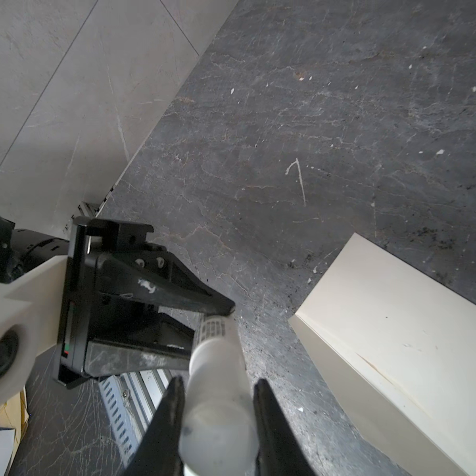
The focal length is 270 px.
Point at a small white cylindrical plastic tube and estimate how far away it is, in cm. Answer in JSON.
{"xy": [218, 432], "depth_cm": 7.0}
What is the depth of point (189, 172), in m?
0.482
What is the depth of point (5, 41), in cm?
45.6
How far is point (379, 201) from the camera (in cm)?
29.5
